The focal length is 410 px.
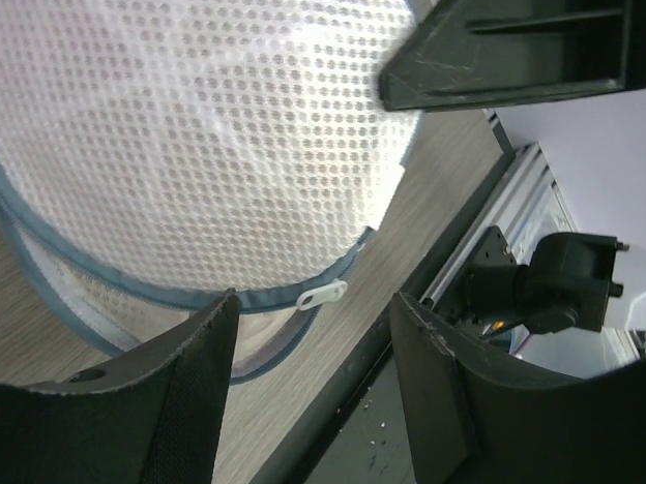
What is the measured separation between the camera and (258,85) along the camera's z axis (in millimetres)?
116

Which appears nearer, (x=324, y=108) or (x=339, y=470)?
(x=324, y=108)

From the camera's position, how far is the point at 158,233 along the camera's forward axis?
120 mm

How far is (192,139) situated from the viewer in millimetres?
116

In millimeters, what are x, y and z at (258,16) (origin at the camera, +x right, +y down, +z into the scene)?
(-18, -62, 112)

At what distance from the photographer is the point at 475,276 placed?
448 millimetres

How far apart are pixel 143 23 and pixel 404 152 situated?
0.086m

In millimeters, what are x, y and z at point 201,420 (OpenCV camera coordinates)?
(-29, 43, 96)

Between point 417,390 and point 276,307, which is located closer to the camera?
point 417,390

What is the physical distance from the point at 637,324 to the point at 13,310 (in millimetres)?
447

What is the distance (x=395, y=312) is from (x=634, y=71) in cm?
11.0

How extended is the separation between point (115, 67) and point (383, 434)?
0.357 metres

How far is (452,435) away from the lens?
3.09 inches

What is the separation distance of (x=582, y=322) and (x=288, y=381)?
26.4cm

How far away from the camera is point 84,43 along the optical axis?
0.106 metres

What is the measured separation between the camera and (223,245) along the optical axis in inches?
5.03

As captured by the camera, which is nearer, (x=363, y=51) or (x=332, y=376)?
(x=363, y=51)

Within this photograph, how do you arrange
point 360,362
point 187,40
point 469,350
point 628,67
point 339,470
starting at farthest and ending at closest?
point 360,362
point 339,470
point 628,67
point 187,40
point 469,350

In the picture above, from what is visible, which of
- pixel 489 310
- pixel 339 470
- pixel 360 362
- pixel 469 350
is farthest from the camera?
pixel 489 310

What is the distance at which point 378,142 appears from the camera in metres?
0.133

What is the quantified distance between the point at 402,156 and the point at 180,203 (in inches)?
2.89

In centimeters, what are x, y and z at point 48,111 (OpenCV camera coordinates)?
(-7.2, -3.4, 10.7)

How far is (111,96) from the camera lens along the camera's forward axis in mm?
109
